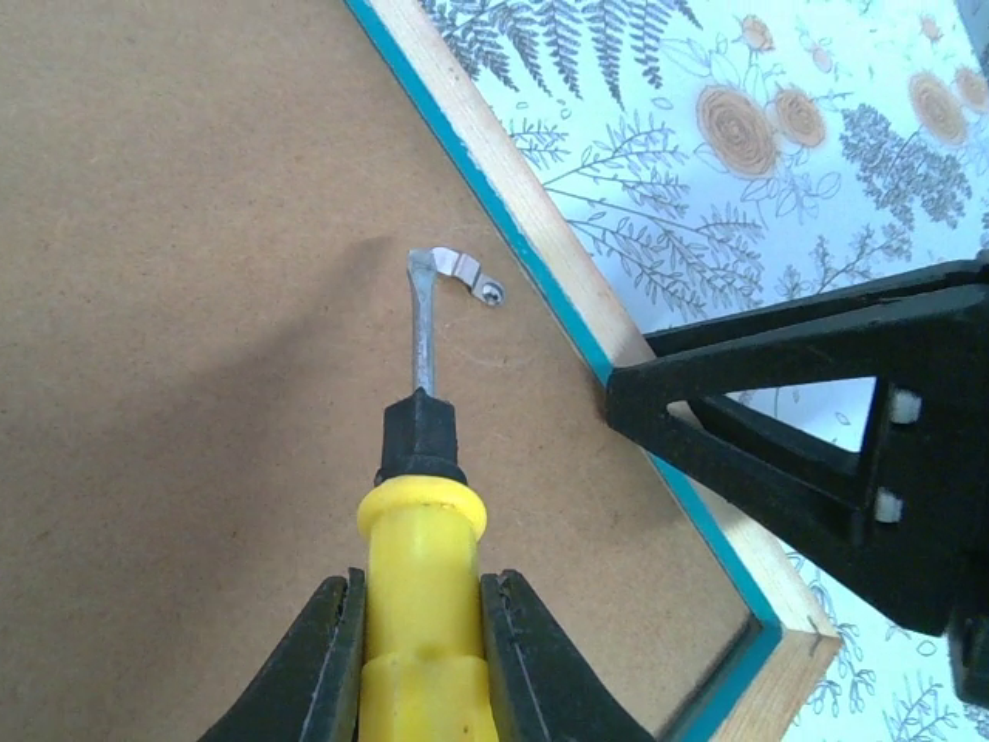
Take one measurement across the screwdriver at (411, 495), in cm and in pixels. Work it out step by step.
Real size: about 1.6 cm
Edge pixels: (366, 496), (476, 495)
Size in pixels = sqrt((476 - 366)^2 + (496 - 495)^2) = 110 px
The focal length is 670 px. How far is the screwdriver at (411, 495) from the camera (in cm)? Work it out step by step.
Depth = focal length * real size / size in pixels = 670 * 1.6 / 110 = 9.7 cm
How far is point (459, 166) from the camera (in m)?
0.18
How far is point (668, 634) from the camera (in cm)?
17.1
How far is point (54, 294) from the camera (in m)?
0.14
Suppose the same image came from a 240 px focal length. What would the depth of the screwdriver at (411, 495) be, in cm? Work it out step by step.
Depth = focal length * real size / size in pixels = 240 * 1.6 / 110 = 3.5 cm
